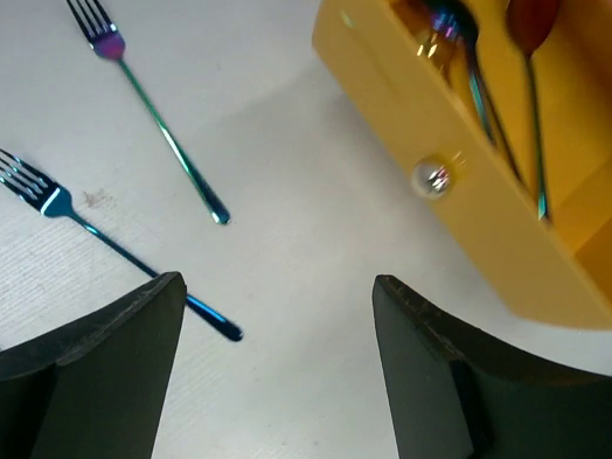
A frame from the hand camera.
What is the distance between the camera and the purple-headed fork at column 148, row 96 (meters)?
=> 0.341 m
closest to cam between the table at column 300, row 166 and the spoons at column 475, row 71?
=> The spoons
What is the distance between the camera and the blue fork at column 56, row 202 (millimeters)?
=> 317 mm
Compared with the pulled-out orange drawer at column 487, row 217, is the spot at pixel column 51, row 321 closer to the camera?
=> No
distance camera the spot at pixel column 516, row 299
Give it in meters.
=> 0.271 m
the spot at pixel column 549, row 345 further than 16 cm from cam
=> Yes
